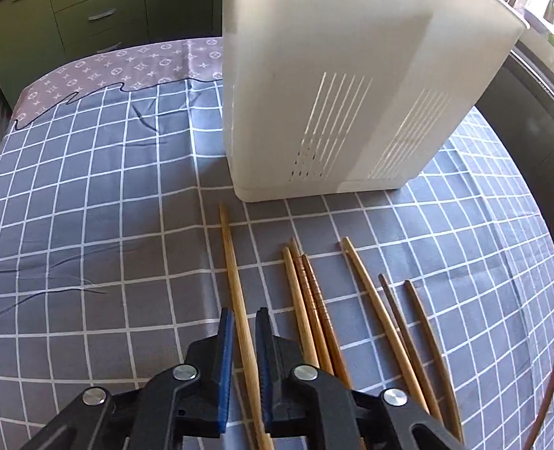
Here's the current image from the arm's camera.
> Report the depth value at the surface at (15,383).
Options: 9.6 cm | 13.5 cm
9.6 cm
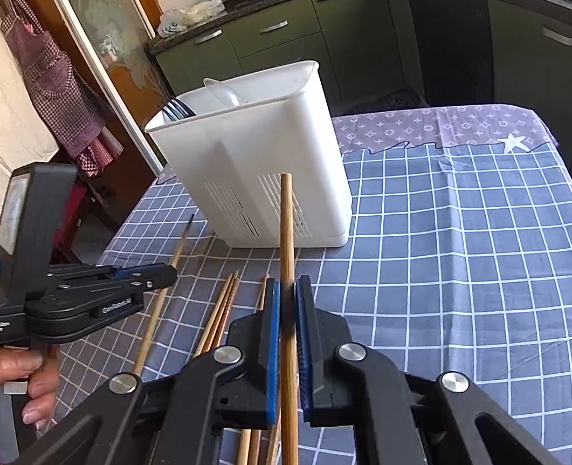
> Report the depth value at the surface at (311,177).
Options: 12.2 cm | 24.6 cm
24.6 cm
